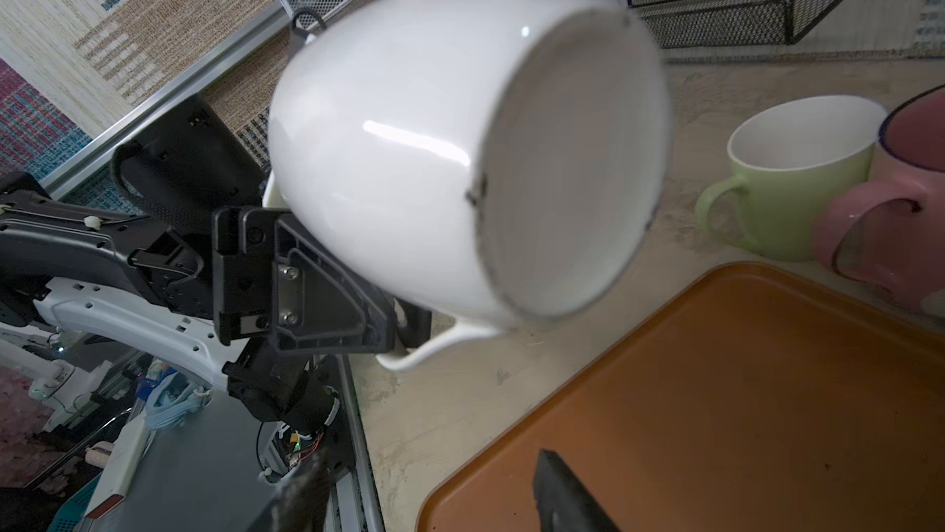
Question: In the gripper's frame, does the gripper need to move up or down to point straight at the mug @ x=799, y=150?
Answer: up

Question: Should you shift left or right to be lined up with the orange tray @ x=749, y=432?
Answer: right

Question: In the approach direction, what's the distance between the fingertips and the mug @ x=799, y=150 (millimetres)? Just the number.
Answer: 238

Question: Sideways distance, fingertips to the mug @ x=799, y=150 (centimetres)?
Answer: right 31

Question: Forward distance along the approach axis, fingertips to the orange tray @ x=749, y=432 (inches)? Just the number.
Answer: 4

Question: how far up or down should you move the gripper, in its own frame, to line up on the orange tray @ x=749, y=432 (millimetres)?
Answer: down 119

